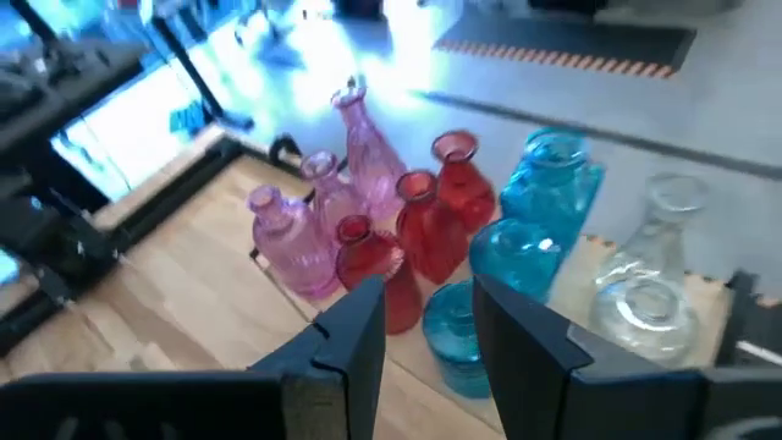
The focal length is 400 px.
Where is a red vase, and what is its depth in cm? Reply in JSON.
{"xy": [430, 227], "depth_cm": 34.5}
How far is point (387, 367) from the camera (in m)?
0.501
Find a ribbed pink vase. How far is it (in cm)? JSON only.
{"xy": [297, 248], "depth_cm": 35.8}
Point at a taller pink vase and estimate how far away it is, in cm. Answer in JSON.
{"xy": [375, 166], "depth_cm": 43.1}
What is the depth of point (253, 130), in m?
2.541
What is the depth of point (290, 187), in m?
0.761
